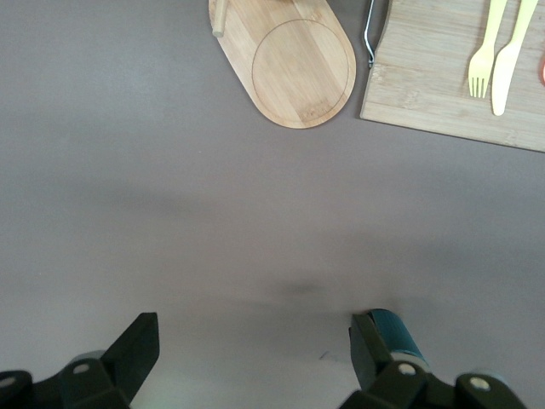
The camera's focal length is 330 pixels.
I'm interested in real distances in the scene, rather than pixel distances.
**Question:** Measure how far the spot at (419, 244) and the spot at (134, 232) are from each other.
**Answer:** About 41.1 centimeters.

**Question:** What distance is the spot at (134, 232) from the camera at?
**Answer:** Depth: 48.4 centimeters.

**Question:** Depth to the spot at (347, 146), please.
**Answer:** Approximately 43.6 centimeters.

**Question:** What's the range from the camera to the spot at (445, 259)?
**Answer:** It's about 46.6 centimeters away.

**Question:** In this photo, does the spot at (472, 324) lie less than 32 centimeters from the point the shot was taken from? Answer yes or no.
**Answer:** no

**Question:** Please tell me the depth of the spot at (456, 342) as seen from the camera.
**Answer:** Close to 49.7 centimeters.

